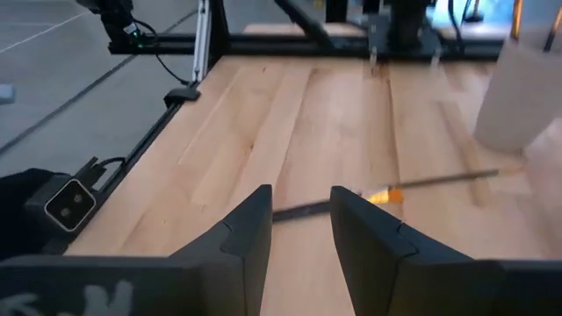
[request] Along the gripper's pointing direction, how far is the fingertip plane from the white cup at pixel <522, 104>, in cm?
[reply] 20 cm in the pointing direction.
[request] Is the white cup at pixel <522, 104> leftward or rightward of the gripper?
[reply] Right, that's it.
